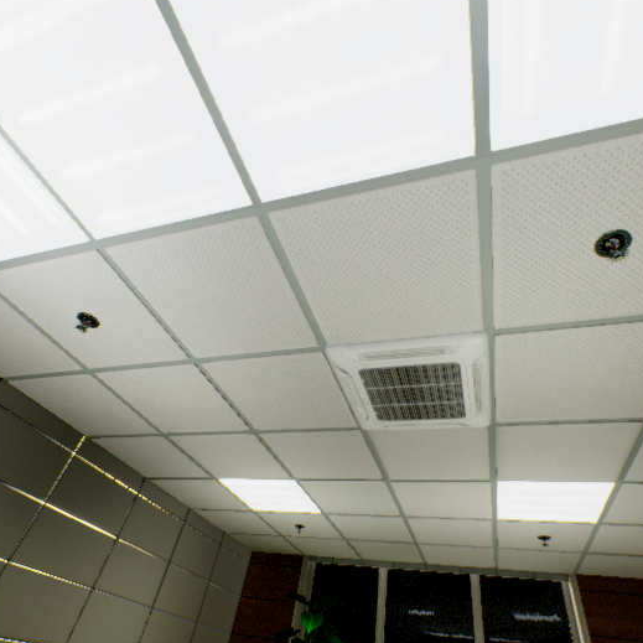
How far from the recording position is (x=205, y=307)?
2482 mm

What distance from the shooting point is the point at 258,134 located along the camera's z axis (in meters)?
1.69

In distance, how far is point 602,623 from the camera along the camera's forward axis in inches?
182

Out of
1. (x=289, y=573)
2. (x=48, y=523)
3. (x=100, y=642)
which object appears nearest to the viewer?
(x=48, y=523)

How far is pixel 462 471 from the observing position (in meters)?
3.46

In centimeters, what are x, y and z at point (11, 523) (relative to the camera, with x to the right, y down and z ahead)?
(-267, 176, 346)

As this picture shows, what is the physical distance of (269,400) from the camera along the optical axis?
10.3 ft

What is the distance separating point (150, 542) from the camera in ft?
15.7

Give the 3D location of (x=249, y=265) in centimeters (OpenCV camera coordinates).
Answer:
(-38, -29, 218)

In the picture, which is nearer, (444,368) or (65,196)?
(65,196)

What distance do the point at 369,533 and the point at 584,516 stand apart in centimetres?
257

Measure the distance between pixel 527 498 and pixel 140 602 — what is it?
448cm

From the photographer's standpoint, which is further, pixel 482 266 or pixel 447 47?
pixel 482 266

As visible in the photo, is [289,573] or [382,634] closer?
[382,634]

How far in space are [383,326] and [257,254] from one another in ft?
2.71

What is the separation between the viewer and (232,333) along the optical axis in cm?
262

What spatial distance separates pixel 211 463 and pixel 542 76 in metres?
4.18

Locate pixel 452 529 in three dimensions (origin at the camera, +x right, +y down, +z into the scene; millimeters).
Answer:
(1590, 2518, 4540)

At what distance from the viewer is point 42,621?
3549mm

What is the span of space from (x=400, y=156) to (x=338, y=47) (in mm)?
434

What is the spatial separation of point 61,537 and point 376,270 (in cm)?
405

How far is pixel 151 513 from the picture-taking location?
191 inches

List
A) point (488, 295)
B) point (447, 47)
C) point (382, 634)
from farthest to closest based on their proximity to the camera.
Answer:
1. point (382, 634)
2. point (488, 295)
3. point (447, 47)
